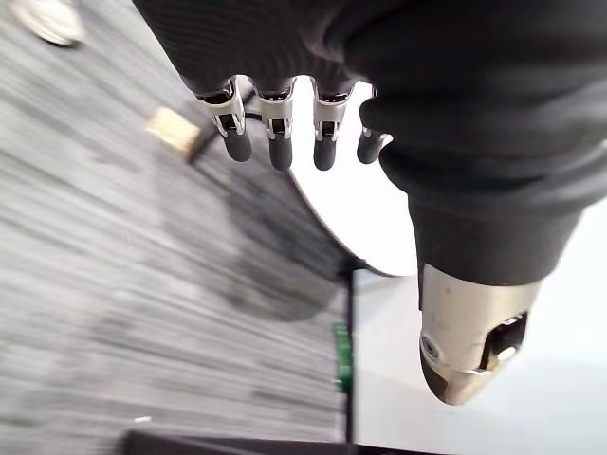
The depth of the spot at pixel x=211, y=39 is 7 centimeters.
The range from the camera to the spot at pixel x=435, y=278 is 7 centimeters.
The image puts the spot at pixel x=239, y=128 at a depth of 15 centimeters.
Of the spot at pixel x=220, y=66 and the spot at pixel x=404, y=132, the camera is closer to the spot at pixel x=404, y=132.
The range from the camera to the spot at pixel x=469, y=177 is 6 centimeters.
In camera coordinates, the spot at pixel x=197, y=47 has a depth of 8 centimeters.
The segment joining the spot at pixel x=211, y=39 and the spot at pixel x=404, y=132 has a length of 5 centimeters.
